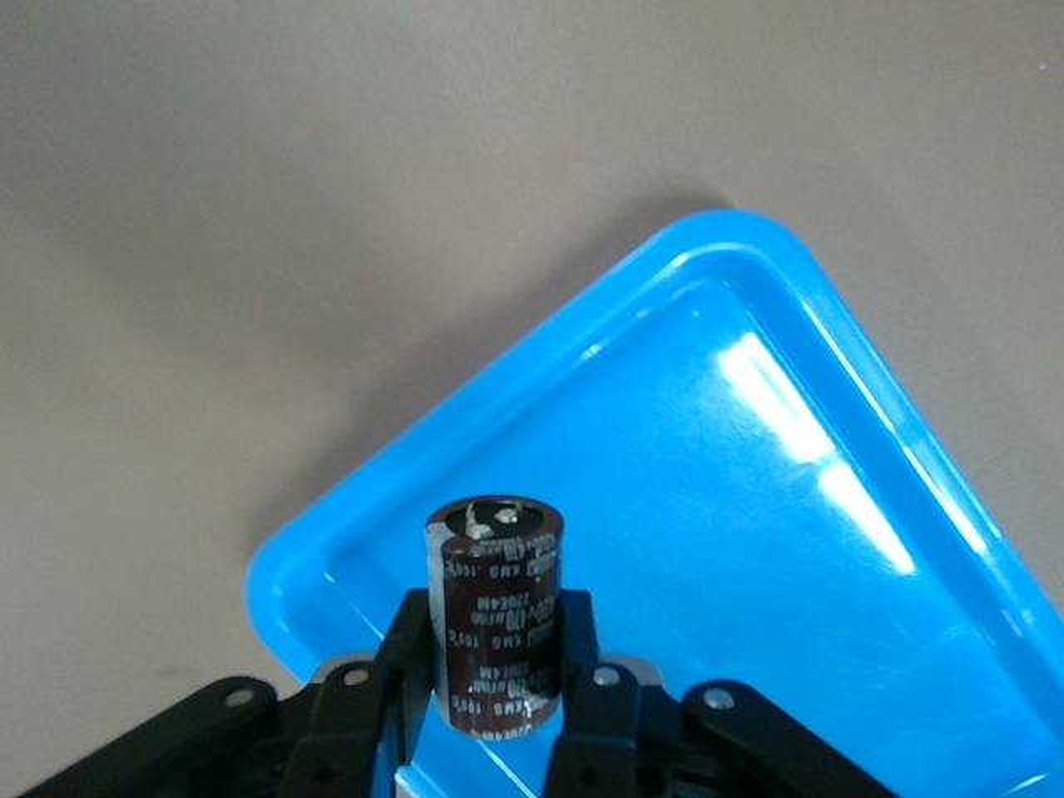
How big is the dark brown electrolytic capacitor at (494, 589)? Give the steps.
Physical size ≈ 5.2 cm
Edges: (494, 496), (494, 740)
Size in pixels = 740 - 496 = 244 px
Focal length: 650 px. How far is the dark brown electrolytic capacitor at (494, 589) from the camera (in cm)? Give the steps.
Distance from the camera = focal length × physical size / size in pixels = 650 × 5.2 / 244 = 13.9 cm
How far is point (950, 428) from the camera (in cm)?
26.2
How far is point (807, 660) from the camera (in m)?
0.288
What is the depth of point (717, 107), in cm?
23.7
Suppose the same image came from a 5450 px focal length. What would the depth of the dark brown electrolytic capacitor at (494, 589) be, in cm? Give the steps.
Distance from the camera = focal length × physical size / size in pixels = 5450 × 5.2 / 244 = 116.1 cm
